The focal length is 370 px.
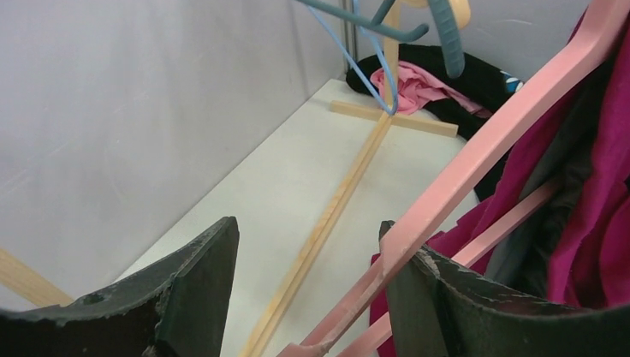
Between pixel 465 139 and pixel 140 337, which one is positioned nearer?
pixel 140 337

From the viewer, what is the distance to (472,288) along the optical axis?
0.263 ft

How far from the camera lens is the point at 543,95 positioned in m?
0.12

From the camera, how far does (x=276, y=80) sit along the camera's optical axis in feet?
2.50

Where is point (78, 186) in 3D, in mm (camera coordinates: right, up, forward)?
(-324, -11, 502)

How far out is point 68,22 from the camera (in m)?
0.43

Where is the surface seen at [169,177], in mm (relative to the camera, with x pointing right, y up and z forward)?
(-246, 1, 623)

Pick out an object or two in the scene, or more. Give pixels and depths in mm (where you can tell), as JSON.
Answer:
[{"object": "wooden slat", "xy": [330, 215], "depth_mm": 591}, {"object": "pink garment", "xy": [412, 86], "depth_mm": 777}, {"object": "pink hanger", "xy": [493, 142]}]

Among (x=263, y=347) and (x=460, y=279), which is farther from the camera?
(x=263, y=347)

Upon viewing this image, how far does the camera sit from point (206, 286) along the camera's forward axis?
0.336 ft

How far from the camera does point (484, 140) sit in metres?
0.12

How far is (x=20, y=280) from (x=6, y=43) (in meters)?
0.33

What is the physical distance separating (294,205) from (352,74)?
1.191ft

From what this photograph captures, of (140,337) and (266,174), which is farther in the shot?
(266,174)

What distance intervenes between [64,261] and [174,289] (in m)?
0.56

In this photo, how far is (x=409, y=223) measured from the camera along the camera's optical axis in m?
0.12

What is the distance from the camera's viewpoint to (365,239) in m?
0.59

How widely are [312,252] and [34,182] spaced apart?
0.38m
